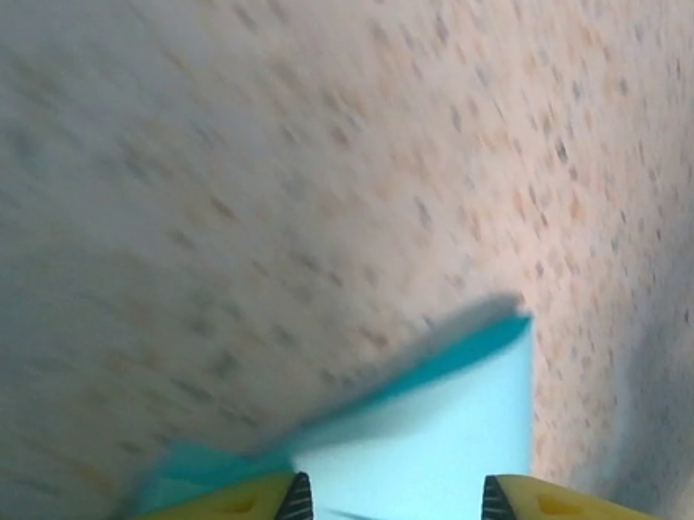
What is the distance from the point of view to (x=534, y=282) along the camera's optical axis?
0.426ft

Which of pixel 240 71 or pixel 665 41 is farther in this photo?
pixel 665 41

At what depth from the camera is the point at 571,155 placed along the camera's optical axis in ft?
0.423

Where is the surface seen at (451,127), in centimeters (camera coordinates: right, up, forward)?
(1.8, 2.2, 10.2)

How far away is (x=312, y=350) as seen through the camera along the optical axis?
0.092 metres

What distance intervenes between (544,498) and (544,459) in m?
0.081

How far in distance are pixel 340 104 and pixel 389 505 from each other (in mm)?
73

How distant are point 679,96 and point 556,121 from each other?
6.1 cm

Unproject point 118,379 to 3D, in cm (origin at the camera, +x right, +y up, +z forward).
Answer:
(-2.7, -1.4, 7.3)

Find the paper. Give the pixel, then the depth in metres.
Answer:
[434,439], 0.117 metres

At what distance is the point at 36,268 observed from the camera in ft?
0.212

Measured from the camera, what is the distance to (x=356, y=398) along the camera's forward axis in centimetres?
10.1

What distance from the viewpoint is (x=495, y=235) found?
4.61 inches

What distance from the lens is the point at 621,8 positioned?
0.428 feet

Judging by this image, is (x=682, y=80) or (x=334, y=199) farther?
(x=682, y=80)

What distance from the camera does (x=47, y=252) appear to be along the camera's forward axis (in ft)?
0.214

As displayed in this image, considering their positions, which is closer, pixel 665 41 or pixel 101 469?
pixel 101 469

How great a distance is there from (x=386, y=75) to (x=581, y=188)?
0.218 ft
